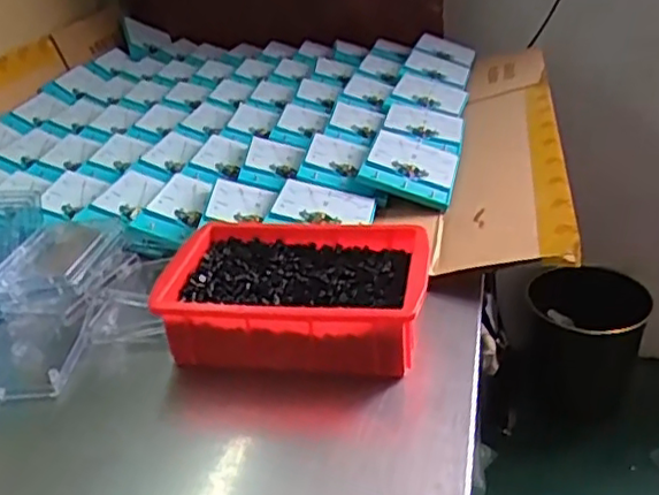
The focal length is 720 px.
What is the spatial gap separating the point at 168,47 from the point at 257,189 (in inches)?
22.59

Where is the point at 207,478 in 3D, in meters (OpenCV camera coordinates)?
(-0.076, 0.144, 0.451)

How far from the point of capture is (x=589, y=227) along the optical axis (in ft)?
3.996

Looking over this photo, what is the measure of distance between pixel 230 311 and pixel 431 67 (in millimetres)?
641

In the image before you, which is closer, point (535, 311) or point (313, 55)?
point (313, 55)

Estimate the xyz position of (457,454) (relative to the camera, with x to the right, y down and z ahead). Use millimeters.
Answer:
(80, 130, 453)

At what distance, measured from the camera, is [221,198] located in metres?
0.689

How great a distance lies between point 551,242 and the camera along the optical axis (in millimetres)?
607

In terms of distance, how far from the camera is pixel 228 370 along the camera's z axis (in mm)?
538

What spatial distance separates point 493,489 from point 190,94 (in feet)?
2.848

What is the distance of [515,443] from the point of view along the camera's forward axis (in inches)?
53.49

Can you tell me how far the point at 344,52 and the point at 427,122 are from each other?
1.005 ft

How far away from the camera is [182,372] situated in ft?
1.790

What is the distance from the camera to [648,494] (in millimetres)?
1300

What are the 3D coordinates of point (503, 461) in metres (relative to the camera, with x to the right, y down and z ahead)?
(0.325, 0.399, 1.346)

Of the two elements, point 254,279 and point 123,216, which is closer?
point 254,279

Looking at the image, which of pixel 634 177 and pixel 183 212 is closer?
pixel 183 212

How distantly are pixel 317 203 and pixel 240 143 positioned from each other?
0.586ft

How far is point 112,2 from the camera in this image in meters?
1.170

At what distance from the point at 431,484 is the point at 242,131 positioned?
0.533 metres

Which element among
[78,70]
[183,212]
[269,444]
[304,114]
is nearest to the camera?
[269,444]

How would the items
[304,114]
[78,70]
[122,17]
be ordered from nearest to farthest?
[304,114]
[78,70]
[122,17]

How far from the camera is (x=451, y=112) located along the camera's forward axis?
93.0cm
